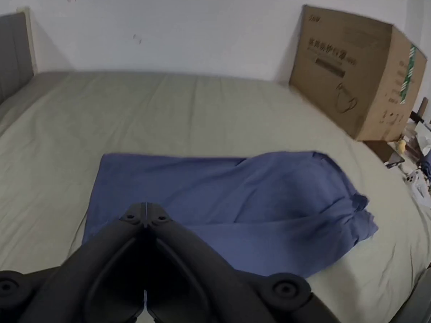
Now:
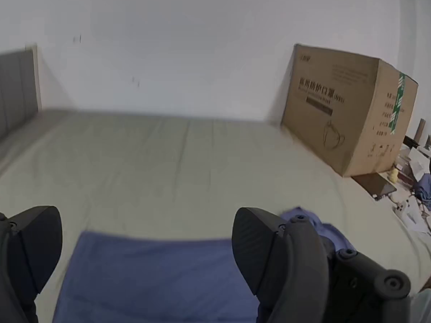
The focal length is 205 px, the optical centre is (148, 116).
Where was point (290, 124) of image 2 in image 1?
[300, 84]
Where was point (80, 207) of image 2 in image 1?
[86, 170]
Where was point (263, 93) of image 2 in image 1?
[271, 51]
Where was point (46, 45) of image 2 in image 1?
[39, 7]
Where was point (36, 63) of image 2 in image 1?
[29, 26]
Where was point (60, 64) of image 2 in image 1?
[55, 24]
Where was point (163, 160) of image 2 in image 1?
[173, 116]
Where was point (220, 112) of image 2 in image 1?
[227, 70]
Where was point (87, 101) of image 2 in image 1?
[86, 61]
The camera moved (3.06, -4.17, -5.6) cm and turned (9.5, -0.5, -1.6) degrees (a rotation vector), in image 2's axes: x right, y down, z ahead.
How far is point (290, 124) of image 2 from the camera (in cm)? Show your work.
In image 1: (300, 84)
Lens distortion: too large to triangulate
Depth ≈ 102.4 cm
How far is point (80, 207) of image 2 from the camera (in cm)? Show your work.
In image 1: (86, 170)
Lens distortion: too large to triangulate
Depth ≈ 46.7 cm
